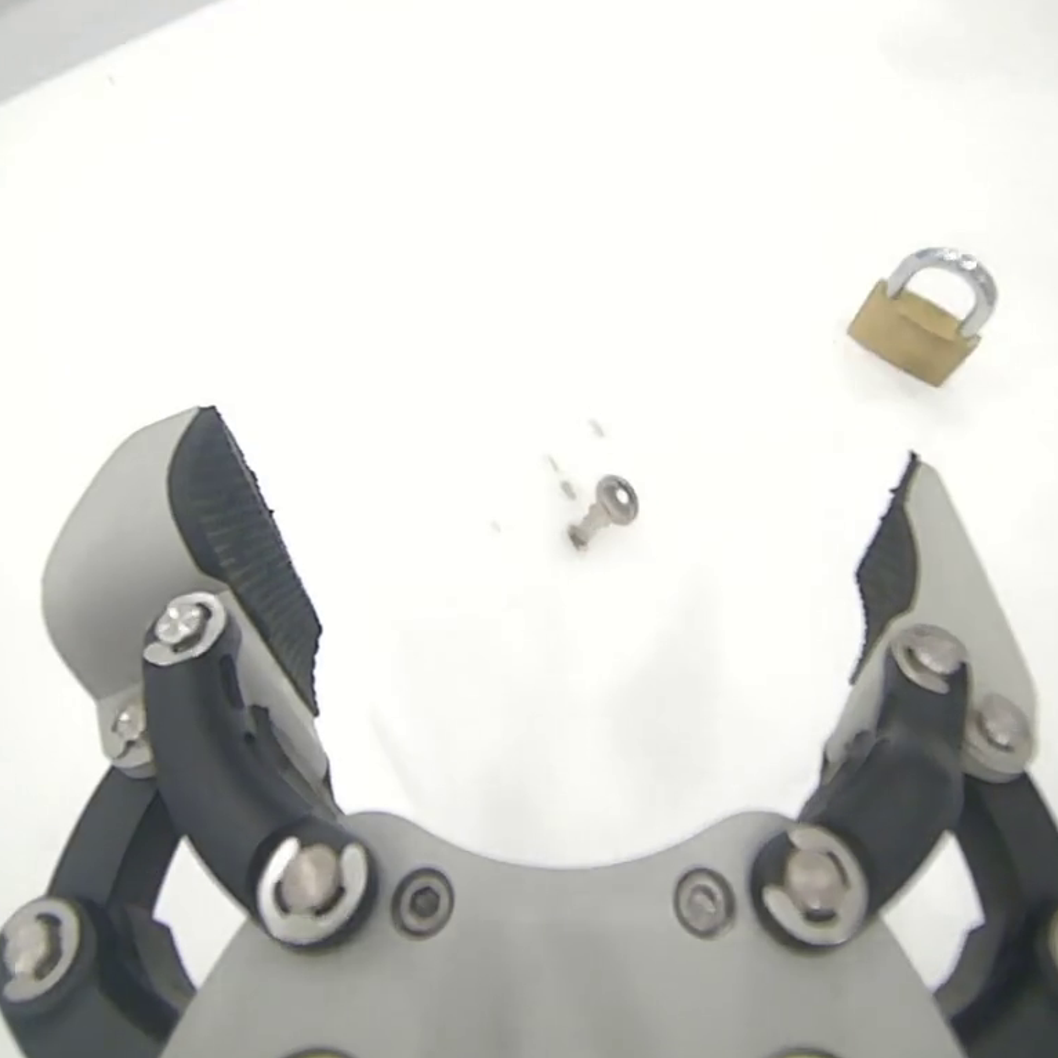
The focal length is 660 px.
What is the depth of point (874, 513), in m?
0.25
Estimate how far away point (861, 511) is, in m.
0.25
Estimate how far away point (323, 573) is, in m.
0.25
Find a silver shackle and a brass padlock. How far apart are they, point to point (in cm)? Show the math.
Silver shackle: pixel (956, 261), depth ≈ 22.9 cm
Brass padlock: pixel (894, 322), depth ≈ 26.0 cm
Offset across the image ≈ 1.8 cm
Depth offset = 26.0 - 22.9 = 3.1 cm
Straight-line distance = √(offset across the image² + depth offset²) = √(1.8² + 3.1²) = 3.6 cm
